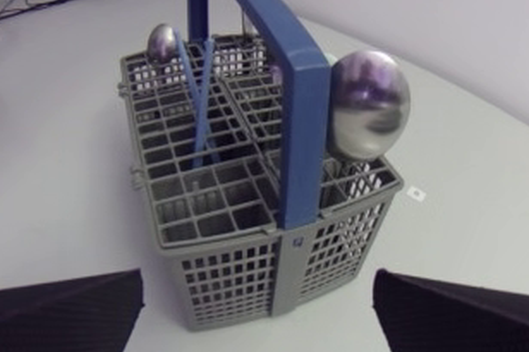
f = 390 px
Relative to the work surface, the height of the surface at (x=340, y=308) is 0.0 centimeters.
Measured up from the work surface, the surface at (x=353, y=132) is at 16.9 centimeters.
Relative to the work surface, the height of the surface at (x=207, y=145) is 12.0 centimeters.
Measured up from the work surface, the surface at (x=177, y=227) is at 11.7 centimeters.
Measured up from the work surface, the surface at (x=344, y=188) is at 11.7 centimeters.
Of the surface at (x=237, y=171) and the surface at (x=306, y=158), the surface at (x=306, y=158) is higher.
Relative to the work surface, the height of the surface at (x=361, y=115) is 17.8 centimeters.
